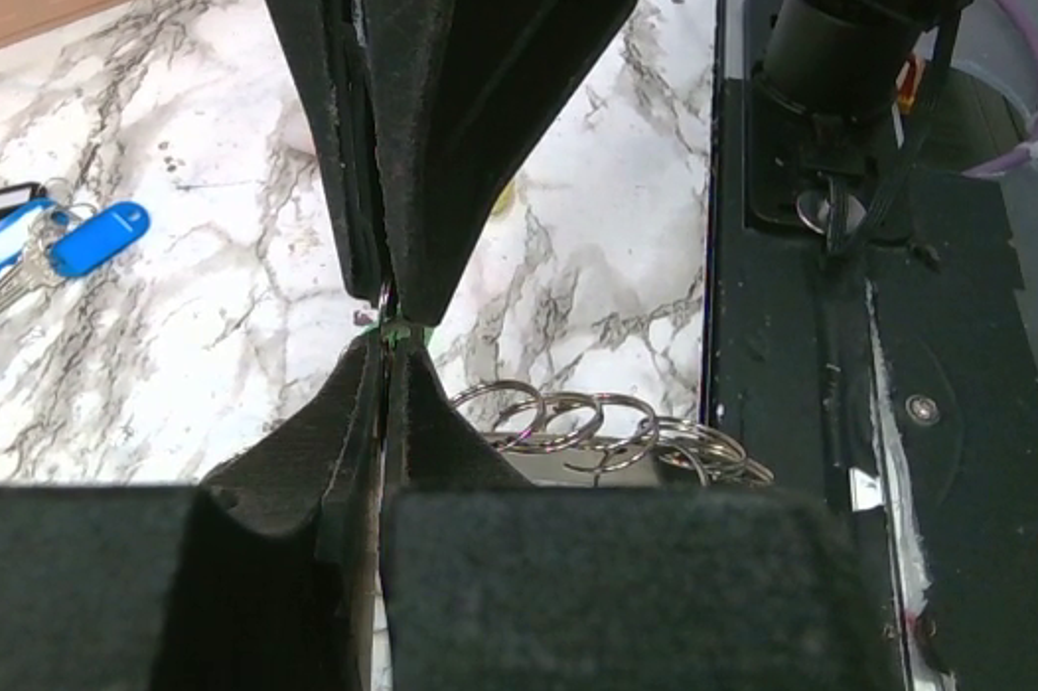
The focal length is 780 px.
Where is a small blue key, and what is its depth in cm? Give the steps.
Location: (115, 228)
Edges: (52, 270), (143, 210)
Apparent span = √((143 - 52)² + (270 - 210)²) = 109 px
Actual span ≈ 4.8 cm
Distance from the camera = focal length × actual span / apparent span = 780 × 4.8 / 109 = 34.3 cm
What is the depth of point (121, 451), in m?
0.292
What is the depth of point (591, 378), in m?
0.307
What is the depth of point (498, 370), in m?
0.310
